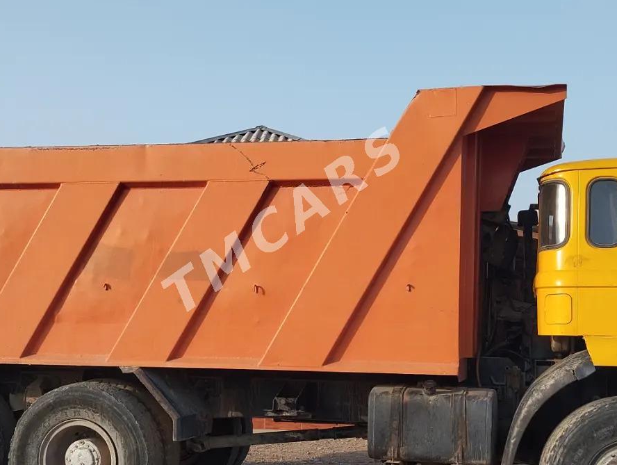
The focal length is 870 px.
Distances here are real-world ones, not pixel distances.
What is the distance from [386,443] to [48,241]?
3102mm

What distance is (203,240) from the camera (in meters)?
6.73

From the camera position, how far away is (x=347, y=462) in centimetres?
1018

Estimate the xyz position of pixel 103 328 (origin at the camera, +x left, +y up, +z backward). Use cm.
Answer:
(162, -76, -688)

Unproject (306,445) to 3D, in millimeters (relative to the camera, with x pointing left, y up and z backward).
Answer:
(24, -2858, -11481)

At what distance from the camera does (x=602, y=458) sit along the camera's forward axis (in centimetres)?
581

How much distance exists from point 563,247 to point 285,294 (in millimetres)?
2069

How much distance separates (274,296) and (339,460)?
14.4 ft

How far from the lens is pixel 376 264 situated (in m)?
6.39

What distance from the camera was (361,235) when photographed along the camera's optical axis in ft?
21.1

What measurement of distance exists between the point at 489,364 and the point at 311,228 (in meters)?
1.76

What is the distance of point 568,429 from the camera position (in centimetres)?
588

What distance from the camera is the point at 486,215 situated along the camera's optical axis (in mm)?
6967

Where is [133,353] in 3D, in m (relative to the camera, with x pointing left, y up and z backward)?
(1.37, -0.95, -6.78)

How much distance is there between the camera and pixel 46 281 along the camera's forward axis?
6.95 m

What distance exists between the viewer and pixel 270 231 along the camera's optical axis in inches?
262

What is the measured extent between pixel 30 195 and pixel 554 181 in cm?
409

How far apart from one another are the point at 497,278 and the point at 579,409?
1.44 meters
